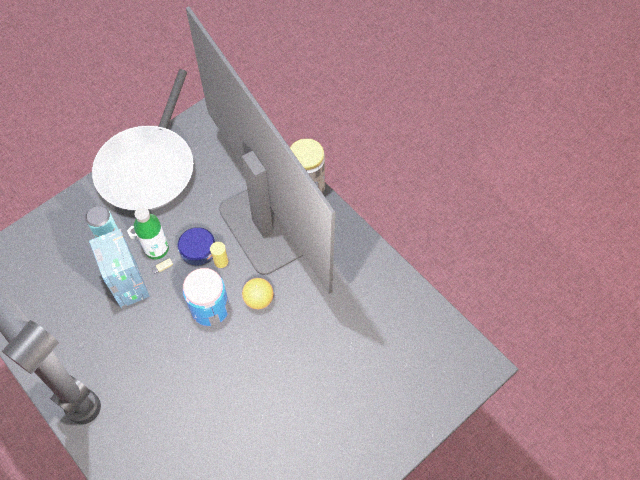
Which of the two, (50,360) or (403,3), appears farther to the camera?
(403,3)

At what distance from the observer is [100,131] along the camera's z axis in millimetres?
2953

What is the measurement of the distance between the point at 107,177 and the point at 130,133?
123mm

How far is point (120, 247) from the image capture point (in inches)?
61.08

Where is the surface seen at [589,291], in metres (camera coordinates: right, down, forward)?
(0.952, 0.182, 2.635)

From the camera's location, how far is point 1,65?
10.200 feet

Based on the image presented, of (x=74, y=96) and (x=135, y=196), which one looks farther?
(x=74, y=96)

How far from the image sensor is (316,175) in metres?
1.70

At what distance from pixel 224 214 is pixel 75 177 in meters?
1.31

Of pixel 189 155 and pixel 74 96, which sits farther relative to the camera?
pixel 74 96

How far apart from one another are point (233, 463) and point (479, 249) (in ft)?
4.87

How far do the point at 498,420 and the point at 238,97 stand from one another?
1.51m

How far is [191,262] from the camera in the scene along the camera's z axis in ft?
5.56

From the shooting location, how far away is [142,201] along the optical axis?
1.78 metres

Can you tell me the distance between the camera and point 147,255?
1.71 meters

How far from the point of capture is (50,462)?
2.36 metres

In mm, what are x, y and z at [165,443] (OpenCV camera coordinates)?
(-315, 415, 1523)
